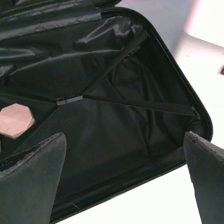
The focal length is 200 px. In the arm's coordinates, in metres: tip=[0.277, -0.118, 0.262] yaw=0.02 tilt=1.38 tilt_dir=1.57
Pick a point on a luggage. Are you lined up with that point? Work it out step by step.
Luggage: pixel (115, 120)
Where the gripper would land if lowered straight down: (118, 179)
Gap right in the picture ≈ -0.007 m
Gap up in the picture ≈ 0.130 m
Picture right, in the arm's axes = (cos(yaw), sin(yaw)) = (cos(0.02), sin(0.02)) = (1.000, 0.020)
Picture up, in the arm's axes = (-sin(yaw), cos(yaw)) = (-0.020, 1.000)
Move = gap right × picture right + gap up × picture up = -0.007 × (1.000, 0.020) + 0.130 × (-0.020, 1.000) = (-0.010, 0.130) m
Target = tip + move = (0.277, -0.118) + (-0.010, 0.130) = (0.267, 0.012) m
Length of the move = √((-0.010)² + 0.130²) = 0.130 m
Lined up (within 0.02 m)? 0.130 ≥ 0.02, so no
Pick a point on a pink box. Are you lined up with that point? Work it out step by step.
Pink box: pixel (14, 120)
Where the gripper would land if lowered straight down: (118, 179)
Gap right in the picture ≈ -0.201 m
Gap up in the picture ≈ 0.115 m
Picture right, in the arm's axes = (cos(yaw), sin(yaw)) = (cos(0.02), sin(0.02)) = (1.000, 0.020)
Picture up, in the arm's axes = (-sin(yaw), cos(yaw)) = (-0.020, 1.000)
Move = gap right × picture right + gap up × picture up = -0.201 × (1.000, 0.020) + 0.115 × (-0.020, 1.000) = (-0.203, 0.111) m
Target = tip + move = (0.277, -0.118) + (-0.203, 0.111) = (0.074, -0.007) m
Length of the move = √((-0.203)² + 0.111²) = 0.231 m
Lined up (within 0.02 m)? 0.231 ≥ 0.02, so no
